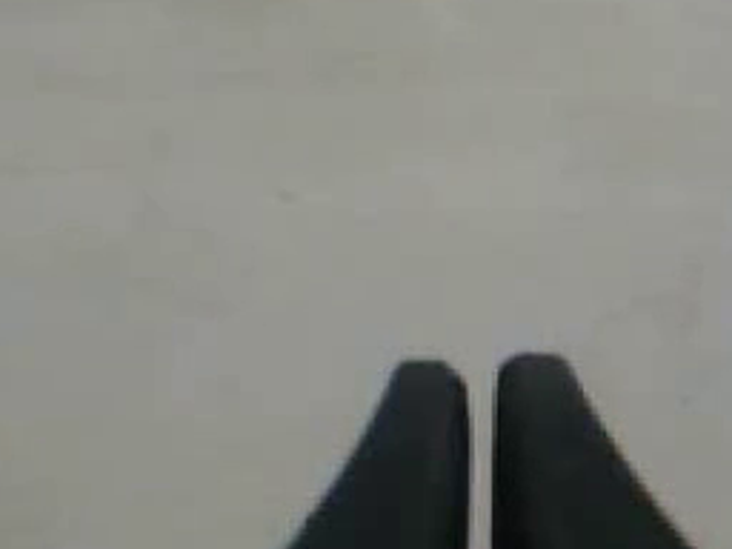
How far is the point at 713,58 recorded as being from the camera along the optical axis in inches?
15.92

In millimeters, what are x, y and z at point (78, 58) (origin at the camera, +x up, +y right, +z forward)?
(68, -89, 445)

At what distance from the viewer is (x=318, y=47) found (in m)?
0.43

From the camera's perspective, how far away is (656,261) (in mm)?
350

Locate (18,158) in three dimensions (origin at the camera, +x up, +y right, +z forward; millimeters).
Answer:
(34, -99, 413)

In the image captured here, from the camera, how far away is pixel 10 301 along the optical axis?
0.37m

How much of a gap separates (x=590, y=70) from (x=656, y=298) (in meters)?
0.09

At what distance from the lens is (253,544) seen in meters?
0.31

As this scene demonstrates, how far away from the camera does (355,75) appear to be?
42.1 centimetres

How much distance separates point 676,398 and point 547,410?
0.730 ft

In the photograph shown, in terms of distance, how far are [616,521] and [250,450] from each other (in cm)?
24.2

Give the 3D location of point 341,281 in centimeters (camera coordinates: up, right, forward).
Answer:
(-0.2, -0.6, 36.1)

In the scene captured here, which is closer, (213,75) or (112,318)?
(112,318)

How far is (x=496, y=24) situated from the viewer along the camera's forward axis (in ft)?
1.41

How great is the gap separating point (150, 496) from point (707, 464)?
121 mm

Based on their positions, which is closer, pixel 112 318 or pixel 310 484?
pixel 310 484

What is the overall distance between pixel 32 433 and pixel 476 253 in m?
0.11

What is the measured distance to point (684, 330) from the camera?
1.094 ft

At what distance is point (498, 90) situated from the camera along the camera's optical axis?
1.333ft

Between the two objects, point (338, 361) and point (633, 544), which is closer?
point (633, 544)

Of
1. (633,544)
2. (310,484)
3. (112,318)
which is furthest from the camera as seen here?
(112,318)

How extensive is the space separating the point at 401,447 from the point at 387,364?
0.24 meters

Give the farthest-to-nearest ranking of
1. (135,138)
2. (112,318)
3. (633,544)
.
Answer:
1. (135,138)
2. (112,318)
3. (633,544)
